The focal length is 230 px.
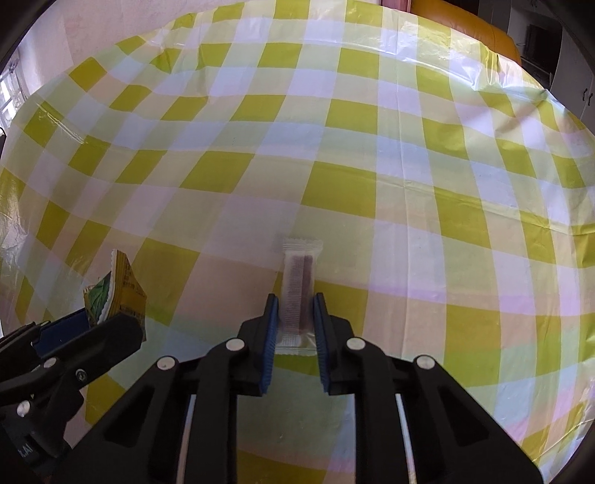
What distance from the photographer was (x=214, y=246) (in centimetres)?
15.3

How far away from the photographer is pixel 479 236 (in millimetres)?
151

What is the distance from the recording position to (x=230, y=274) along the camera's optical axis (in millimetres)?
142

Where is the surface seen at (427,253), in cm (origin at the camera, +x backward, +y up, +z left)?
(-14.5, -0.6, -9.3)

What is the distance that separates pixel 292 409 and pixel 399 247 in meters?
0.124

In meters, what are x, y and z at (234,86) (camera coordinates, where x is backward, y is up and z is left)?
(-0.255, 0.220, 0.086)

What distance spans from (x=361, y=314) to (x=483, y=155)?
24.2 cm

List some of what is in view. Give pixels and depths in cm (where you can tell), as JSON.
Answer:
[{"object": "yellow-and-white checked tablecloth", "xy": [372, 168], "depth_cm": 19.0}, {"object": "slim clear-wrapped brown snack bar", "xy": [298, 287]}]

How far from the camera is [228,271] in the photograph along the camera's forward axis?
0.142 meters

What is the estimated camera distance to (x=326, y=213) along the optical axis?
16.5 cm

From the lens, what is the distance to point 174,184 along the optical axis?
0.622ft

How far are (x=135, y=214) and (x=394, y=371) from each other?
8.84 inches

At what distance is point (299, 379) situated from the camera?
0.353ft

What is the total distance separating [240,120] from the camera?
0.767 feet

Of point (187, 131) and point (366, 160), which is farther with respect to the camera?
point (187, 131)

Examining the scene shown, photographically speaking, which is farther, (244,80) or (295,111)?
(244,80)

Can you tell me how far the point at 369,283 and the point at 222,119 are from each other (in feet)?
0.802

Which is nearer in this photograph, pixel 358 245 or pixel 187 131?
pixel 358 245
